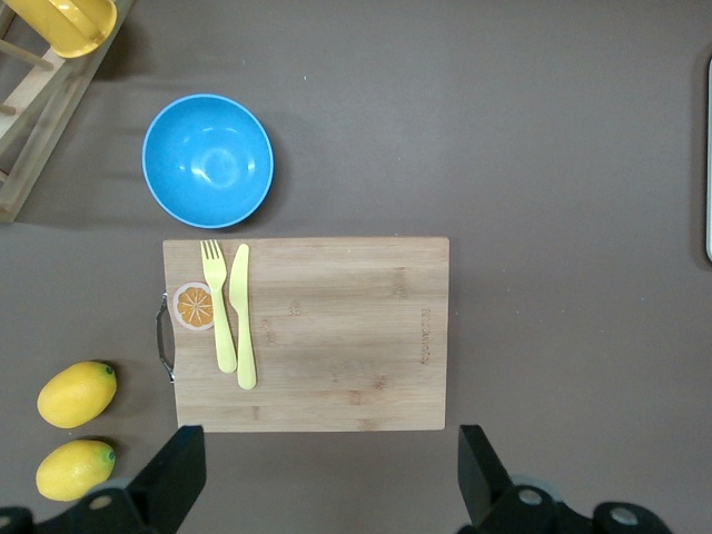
### What does the orange @ (191, 299) measure across?
A. 2.1 centimetres B. 4.4 centimetres
B

### Can you tell how far the wooden cutting board is from the camera?
A. 30.6 centimetres B. 50.5 centimetres C. 83.3 centimetres
B

### Quick check: how far is the orange @ (191, 299) from the wooden cutting board @ (349, 310)?
A. 38.0 centimetres B. 18.3 centimetres
B

### Can you tell how far the orange @ (191, 299) is from the camera?
A. 49.6 centimetres B. 106.3 centimetres
A

